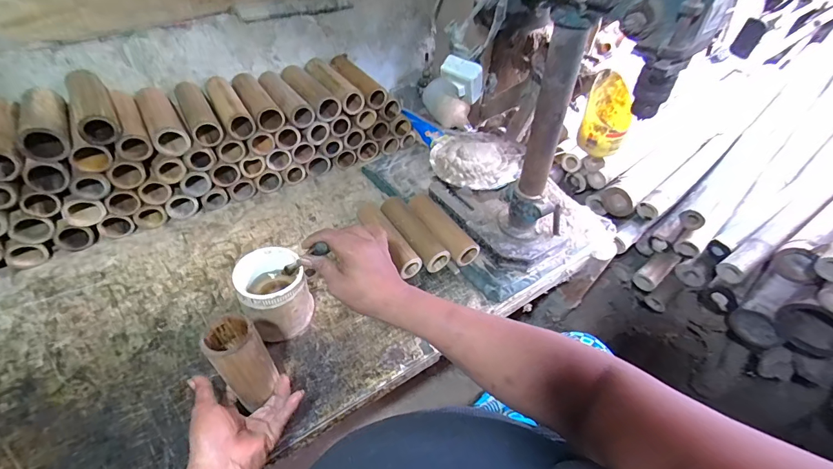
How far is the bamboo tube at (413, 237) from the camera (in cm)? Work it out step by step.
Edges: (387, 199), (443, 268)
Physical size ≈ 17.3 cm
Size in pixels = √((443 − 387)² + (268 − 199)²) = 89 px
Focal length ≈ 390 px
Distance from the camera = focal length × physical size ÷ size in pixels = 390 × 17.3 ÷ 89 = 75.8 cm
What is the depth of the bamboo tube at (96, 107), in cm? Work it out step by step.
Edges: (76, 70), (104, 145)
Physical size ≈ 13.6 cm
Size in pixels = √((104 − 76)² + (145 − 70)²) = 80 px
Distance from the camera = focal length × physical size ÷ size in pixels = 390 × 13.6 ÷ 80 = 66.3 cm
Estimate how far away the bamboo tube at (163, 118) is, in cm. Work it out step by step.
Edges: (142, 88), (179, 156)
Physical size ≈ 14.6 cm
Size in pixels = √((179 − 142)² + (156 − 88)²) = 77 px
Distance from the camera = focal length × physical size ÷ size in pixels = 390 × 14.6 ÷ 77 = 73.9 cm
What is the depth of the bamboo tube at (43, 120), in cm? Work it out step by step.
Edges: (43, 88), (43, 161)
Physical size ≈ 11.9 cm
Size in pixels = 161 − 88 = 73 px
Distance from the camera = focal length × physical size ÷ size in pixels = 390 × 11.9 ÷ 73 = 63.6 cm
